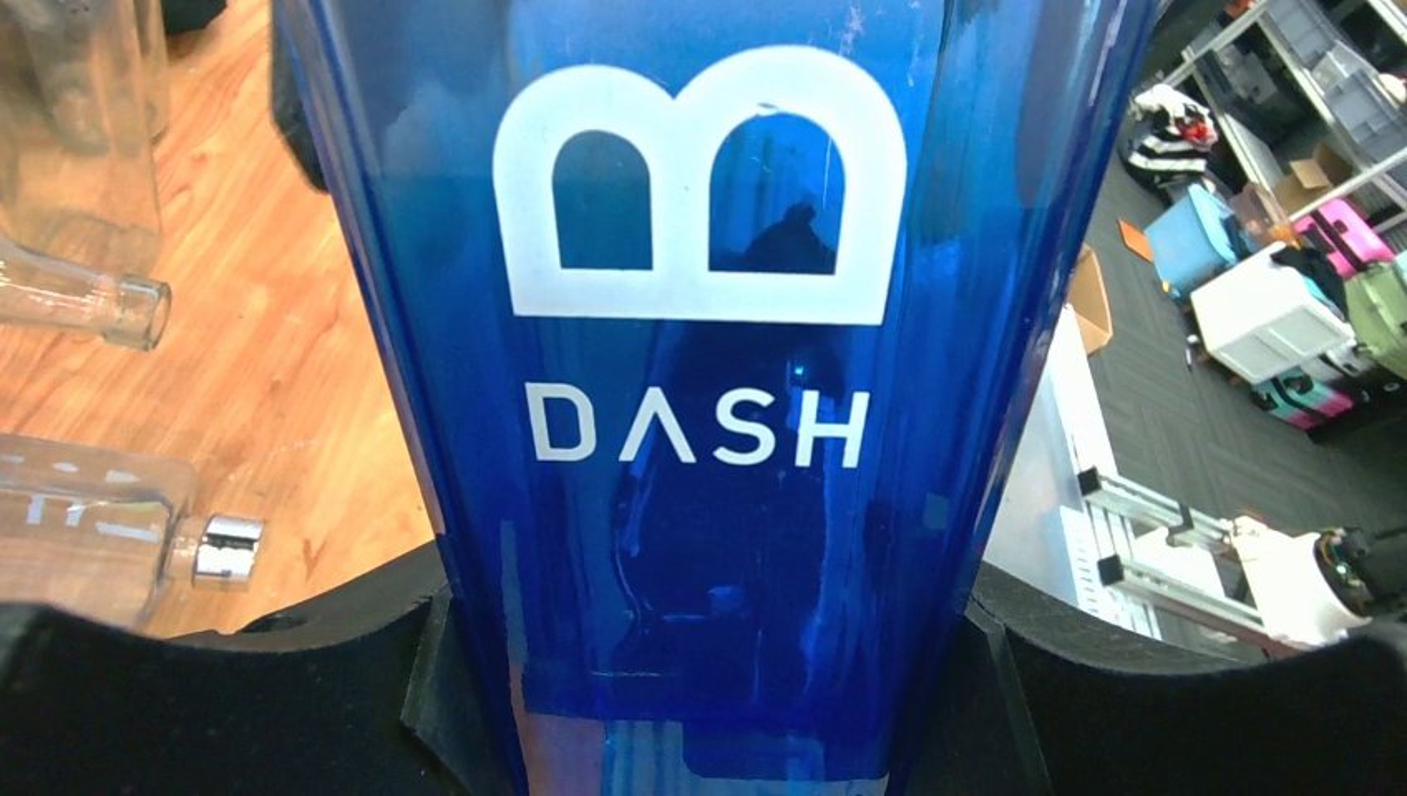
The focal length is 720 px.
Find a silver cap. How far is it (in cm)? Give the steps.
Position in the image: (226, 551)
Endpoints: (222, 588), (233, 517)
Size in pixels = sqrt((233 - 222)^2 + (588 - 517)^2) = 72 px
Real size ≈ 3.1 cm
Depth = focal length * real size / size in pixels = 720 * 3.1 / 72 = 31.0 cm
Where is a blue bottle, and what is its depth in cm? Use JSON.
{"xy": [715, 211], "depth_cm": 5.7}
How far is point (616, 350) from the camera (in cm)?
6.3
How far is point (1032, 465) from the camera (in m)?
0.796
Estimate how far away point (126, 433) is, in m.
0.388
